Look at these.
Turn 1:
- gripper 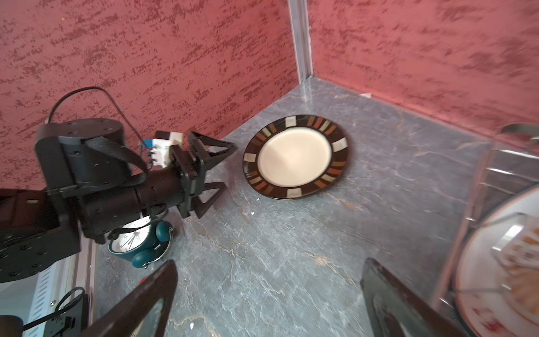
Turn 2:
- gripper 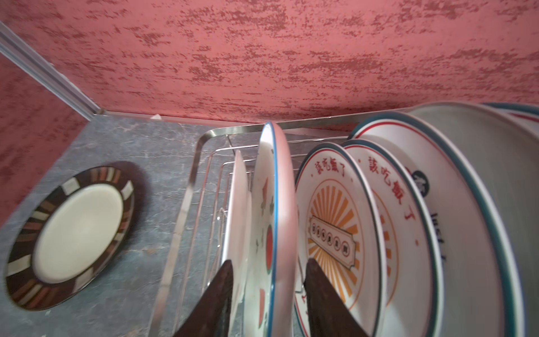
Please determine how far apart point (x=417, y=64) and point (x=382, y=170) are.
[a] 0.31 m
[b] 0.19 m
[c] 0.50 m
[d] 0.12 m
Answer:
b
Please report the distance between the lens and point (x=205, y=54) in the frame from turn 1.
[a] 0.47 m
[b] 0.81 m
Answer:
a
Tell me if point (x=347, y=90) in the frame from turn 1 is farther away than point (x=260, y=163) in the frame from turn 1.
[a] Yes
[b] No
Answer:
a
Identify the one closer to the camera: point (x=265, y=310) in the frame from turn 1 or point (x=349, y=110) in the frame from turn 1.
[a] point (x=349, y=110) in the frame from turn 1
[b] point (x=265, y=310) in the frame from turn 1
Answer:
b
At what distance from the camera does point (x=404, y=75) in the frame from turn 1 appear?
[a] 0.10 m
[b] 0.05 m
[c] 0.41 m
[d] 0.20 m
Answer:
c
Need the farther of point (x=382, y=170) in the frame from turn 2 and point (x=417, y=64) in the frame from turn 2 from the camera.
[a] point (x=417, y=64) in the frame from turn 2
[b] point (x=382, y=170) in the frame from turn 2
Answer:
a
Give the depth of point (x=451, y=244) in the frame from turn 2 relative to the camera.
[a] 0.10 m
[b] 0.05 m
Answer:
a
